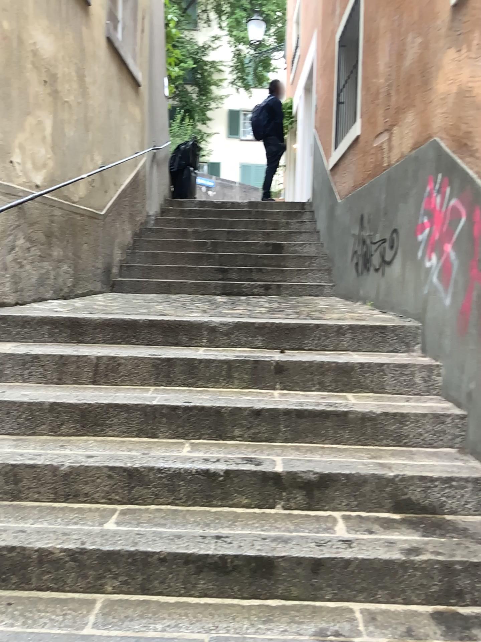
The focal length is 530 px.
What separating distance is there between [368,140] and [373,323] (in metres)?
1.81

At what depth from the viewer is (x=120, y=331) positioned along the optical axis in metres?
2.94

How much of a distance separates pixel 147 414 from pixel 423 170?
1892 millimetres

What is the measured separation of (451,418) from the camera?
2.34 metres

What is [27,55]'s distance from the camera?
356cm

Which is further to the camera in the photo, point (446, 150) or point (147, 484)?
point (446, 150)

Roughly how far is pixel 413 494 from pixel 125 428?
121 centimetres

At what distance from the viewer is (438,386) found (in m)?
2.52

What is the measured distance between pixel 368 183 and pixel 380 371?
6.21ft

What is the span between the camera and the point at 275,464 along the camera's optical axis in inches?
80.8

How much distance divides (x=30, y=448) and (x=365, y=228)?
2.84 m

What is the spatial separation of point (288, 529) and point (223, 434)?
1.79 feet

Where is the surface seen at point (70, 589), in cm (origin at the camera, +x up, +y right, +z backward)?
(-89, -55, -173)

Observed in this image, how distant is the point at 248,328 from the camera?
297 cm

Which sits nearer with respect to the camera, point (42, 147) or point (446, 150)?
point (446, 150)

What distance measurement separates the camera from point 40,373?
2.57 m

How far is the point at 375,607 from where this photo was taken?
1.69m

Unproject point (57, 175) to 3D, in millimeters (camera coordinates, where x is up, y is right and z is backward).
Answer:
(1070, -1407, -4117)

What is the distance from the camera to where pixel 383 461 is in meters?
2.10

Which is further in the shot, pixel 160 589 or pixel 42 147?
pixel 42 147

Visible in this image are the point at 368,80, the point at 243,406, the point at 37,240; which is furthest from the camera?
the point at 368,80

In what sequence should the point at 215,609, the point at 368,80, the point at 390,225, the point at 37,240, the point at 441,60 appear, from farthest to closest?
the point at 368,80 → the point at 37,240 → the point at 390,225 → the point at 441,60 → the point at 215,609

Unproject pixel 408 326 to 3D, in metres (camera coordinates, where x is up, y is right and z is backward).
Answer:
(-0.07, 0.93, -2.93)
